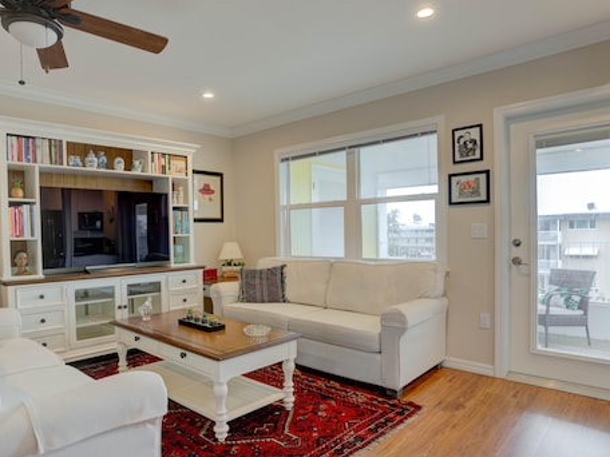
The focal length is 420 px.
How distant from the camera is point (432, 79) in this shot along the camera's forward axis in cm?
367

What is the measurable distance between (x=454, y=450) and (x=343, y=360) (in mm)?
1048

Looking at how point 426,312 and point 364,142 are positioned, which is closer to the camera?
point 426,312

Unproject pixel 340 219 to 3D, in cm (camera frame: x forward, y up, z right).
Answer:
(442, 9, 36)

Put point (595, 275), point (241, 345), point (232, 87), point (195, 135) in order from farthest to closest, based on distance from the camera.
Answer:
point (195, 135), point (232, 87), point (595, 275), point (241, 345)

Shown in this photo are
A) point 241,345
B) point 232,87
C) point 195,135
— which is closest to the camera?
point 241,345

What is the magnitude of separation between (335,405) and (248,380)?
60 centimetres

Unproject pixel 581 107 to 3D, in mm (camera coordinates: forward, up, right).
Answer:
(3091, 828, 1888)

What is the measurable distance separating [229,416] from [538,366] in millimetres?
2377

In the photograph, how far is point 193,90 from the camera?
381cm

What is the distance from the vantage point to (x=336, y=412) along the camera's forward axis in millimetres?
2636

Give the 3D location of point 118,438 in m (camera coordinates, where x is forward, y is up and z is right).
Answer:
(1.40, -0.75, -0.66)

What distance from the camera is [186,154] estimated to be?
14.4 feet

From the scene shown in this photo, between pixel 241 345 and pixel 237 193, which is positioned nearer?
pixel 241 345

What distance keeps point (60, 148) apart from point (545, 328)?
13.6 ft

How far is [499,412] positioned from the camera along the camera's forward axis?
2714 mm

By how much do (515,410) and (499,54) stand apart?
254cm

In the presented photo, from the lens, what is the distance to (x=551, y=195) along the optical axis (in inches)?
126

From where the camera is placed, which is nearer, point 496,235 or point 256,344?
point 256,344

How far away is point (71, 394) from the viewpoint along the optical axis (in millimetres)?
1306

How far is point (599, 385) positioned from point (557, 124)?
1.83m

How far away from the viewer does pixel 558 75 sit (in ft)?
10.3

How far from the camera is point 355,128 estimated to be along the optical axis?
420 cm
